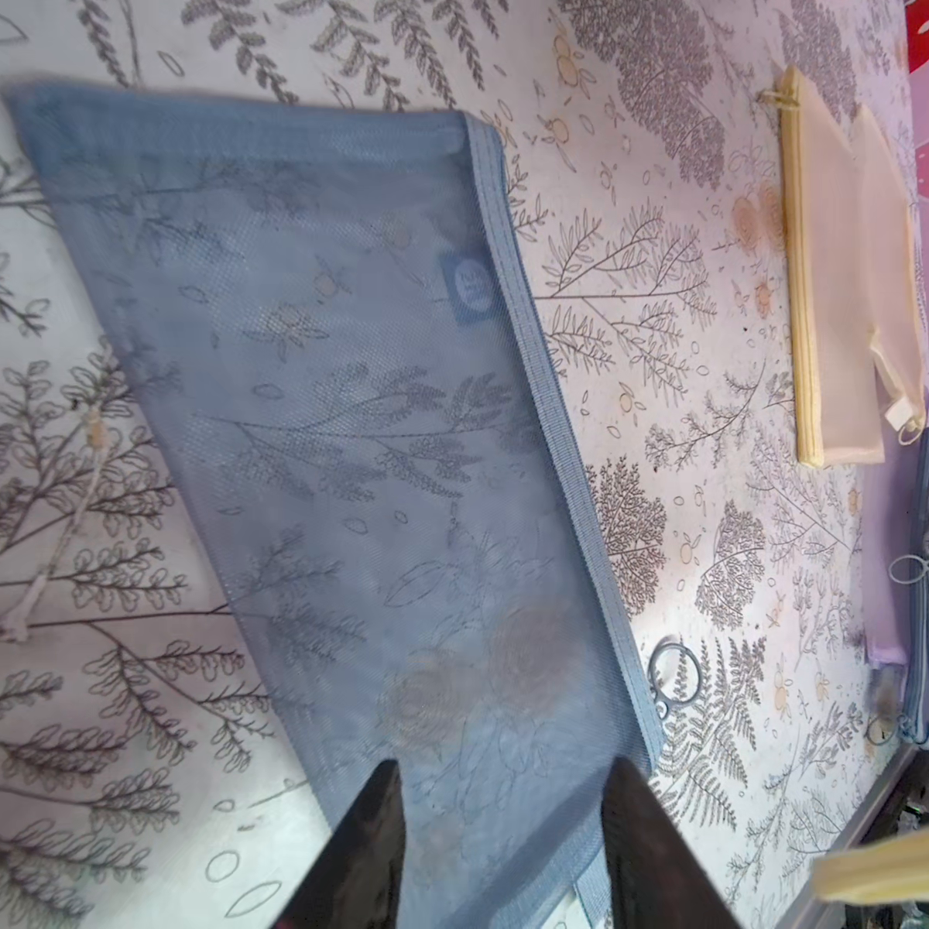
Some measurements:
<question>Do we move right or left to line up with the blue pouch at (295, 253)?</question>
<answer>left</answer>
<question>how far till the fingertips are even with the blue pouch at (295, 253)
In centimeters, please.</question>
<answer>7.7 cm</answer>
<question>The blue pouch at (295, 253): how far above or below the gripper axis, as the wrist camera sees it (centimeters)?</question>
<answer>up 7.7 cm</answer>
